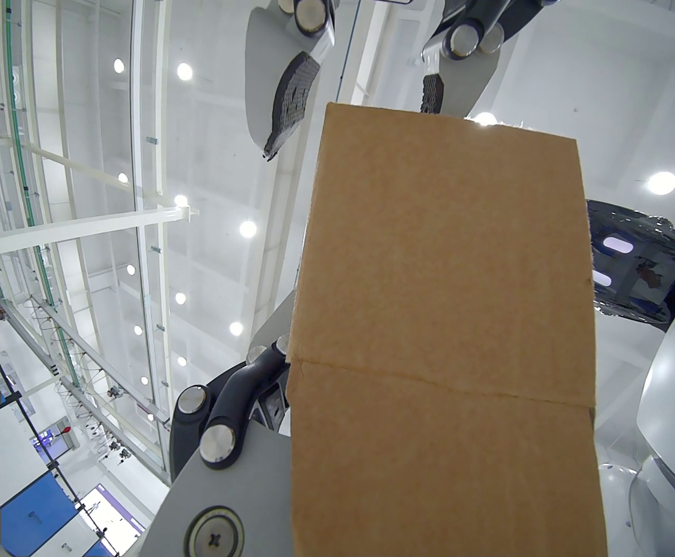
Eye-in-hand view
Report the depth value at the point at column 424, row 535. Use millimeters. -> Maybe 51 mm.
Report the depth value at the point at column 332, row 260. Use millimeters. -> Maybe 72 mm.
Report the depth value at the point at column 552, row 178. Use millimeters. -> Maybe 76 mm.
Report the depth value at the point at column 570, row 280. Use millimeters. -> Maybe 66 mm.
